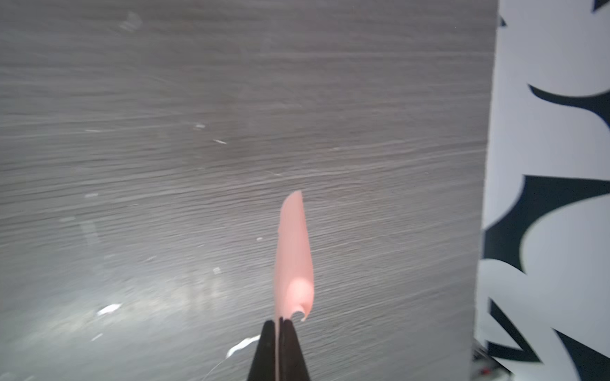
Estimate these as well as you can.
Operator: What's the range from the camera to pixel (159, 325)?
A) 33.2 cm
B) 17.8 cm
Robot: B
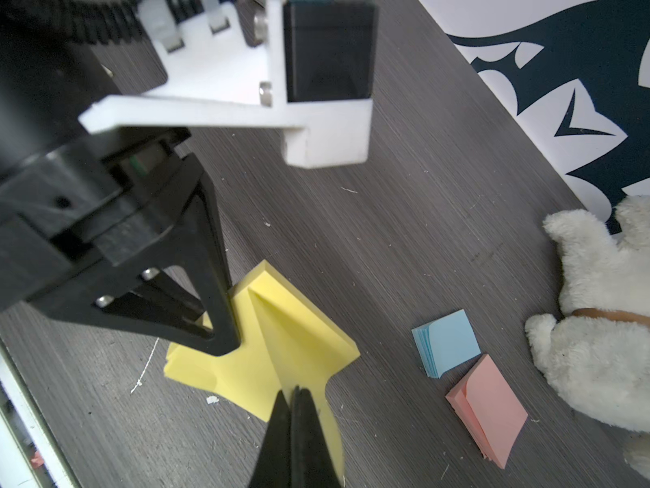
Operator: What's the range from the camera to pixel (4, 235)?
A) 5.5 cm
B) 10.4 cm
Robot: A
